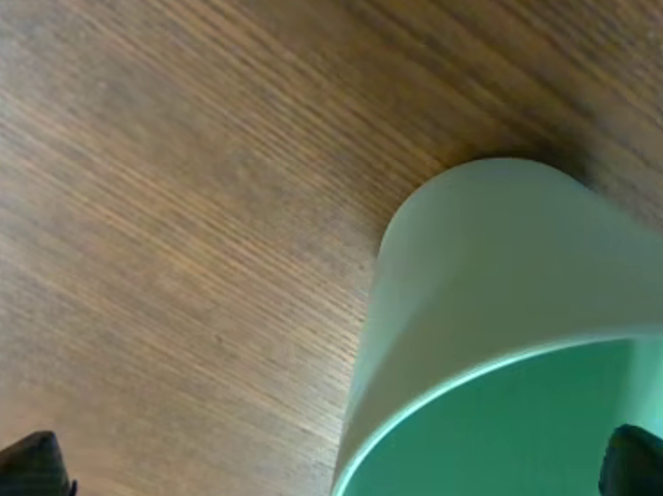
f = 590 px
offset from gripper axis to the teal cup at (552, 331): right 0.025 metres and up 0.035 metres
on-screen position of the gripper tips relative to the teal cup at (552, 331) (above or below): below
